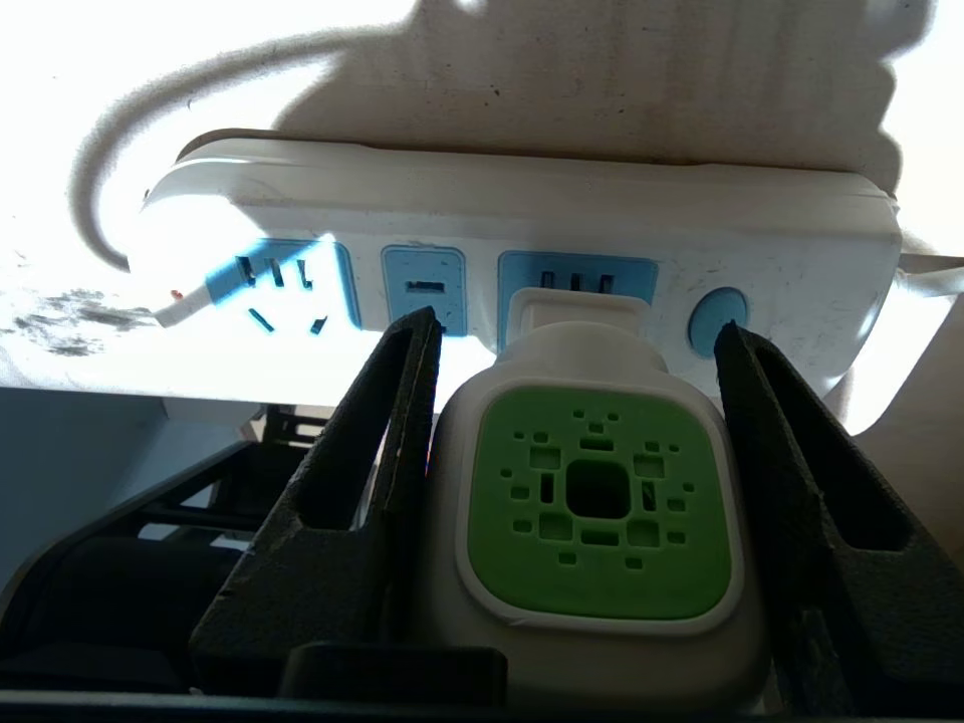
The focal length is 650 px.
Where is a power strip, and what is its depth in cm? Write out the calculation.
Pixel: (308, 237)
Edge pixels: (130, 262), (880, 305)
Span in pixels = √((880 − 130)² + (305 − 262)²) = 751 px
Physical span ≈ 17.6 cm
Depth = focal length × physical span ÷ span in pixels = 650 × 17.6 ÷ 751 = 15.2 cm
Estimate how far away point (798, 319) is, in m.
0.152
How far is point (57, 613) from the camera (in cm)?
41.8
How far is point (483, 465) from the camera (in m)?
0.084
